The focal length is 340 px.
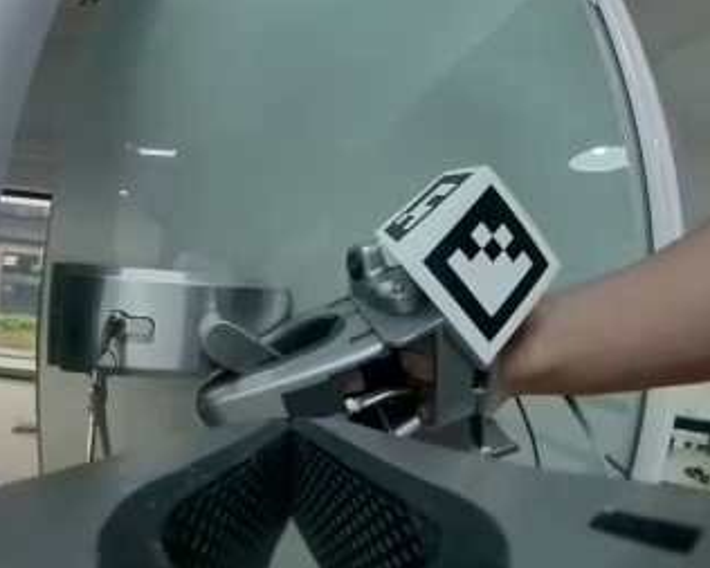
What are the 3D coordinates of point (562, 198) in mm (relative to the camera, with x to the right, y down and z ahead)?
(494, -188, 751)

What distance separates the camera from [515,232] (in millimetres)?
164

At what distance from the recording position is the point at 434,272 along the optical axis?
14.8cm

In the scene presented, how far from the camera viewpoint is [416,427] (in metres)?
0.182

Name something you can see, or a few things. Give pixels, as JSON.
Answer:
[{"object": "lever", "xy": [230, 342]}]

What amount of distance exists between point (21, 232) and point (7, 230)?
0.506ft

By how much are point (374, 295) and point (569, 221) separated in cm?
75.3

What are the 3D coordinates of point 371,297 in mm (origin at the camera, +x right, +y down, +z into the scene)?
(9, 7, 187)

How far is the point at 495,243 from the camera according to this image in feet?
0.519

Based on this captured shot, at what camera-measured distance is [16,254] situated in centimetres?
243.1

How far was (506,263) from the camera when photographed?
0.521 ft

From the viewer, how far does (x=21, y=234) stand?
8.009 feet

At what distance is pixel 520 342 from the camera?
0.206m
